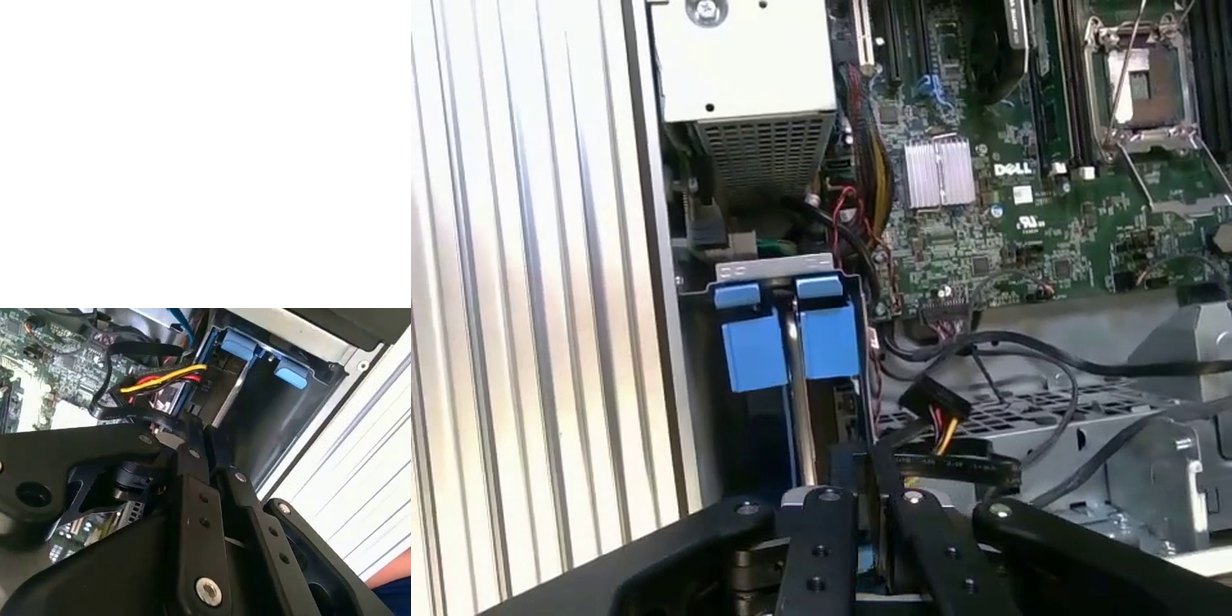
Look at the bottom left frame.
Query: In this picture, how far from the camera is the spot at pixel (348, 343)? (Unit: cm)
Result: 14.5 cm
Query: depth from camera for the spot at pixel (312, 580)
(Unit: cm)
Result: 10.3 cm
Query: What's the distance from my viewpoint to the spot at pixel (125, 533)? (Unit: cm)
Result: 7.7 cm
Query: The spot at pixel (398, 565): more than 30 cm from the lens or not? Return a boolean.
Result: true
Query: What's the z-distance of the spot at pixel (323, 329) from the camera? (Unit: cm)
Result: 14.2 cm
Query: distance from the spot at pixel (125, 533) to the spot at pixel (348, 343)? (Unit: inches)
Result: 5.1 in
